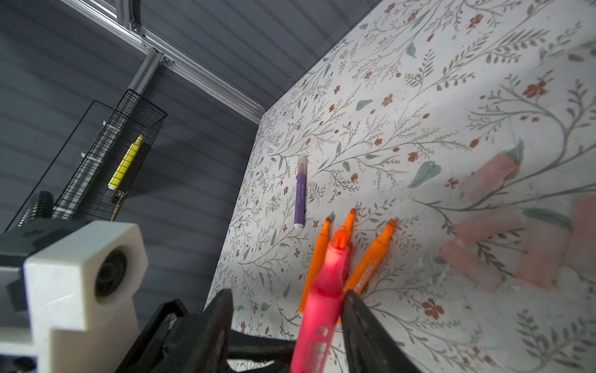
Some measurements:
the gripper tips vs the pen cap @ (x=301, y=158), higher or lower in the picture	lower
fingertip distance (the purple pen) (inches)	11.2
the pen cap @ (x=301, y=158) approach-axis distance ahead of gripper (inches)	12.7
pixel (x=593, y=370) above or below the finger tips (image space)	below
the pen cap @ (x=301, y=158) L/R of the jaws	right
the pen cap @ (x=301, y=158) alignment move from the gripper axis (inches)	right by 0.8; down by 2.1
